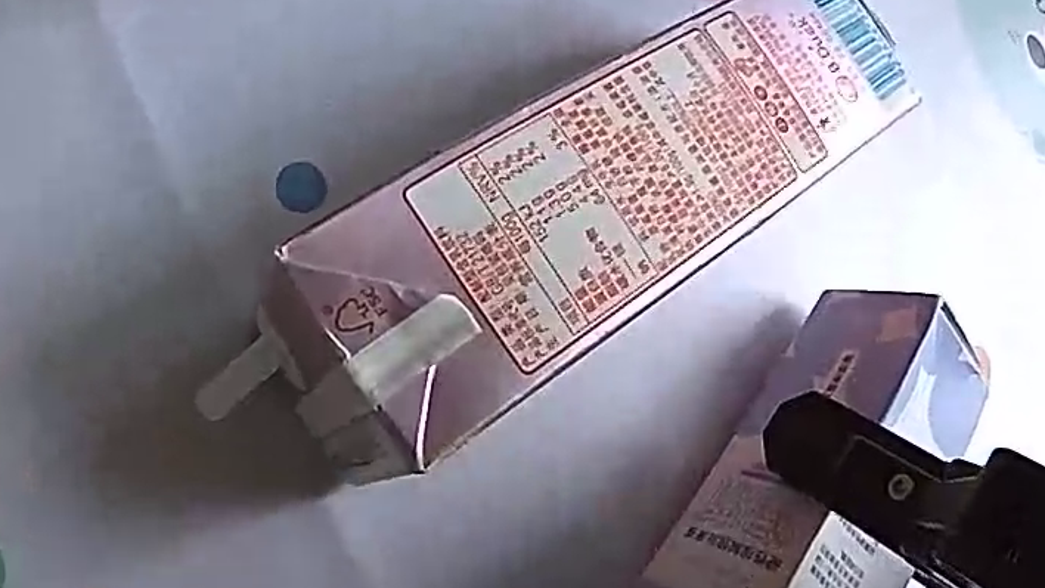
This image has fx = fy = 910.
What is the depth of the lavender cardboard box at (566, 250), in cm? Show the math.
Actual size ≈ 3.6 cm
Opposite edges: (481, 133), (621, 326)
Size in pixels = √((621 - 481)² + (326 - 133)²) = 238 px
Depth = focal length × actual size / size in pixels = 910 × 3.6 / 238 = 13.8 cm
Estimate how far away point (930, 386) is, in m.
0.173
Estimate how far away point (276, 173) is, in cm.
17.8
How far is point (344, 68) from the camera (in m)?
0.184
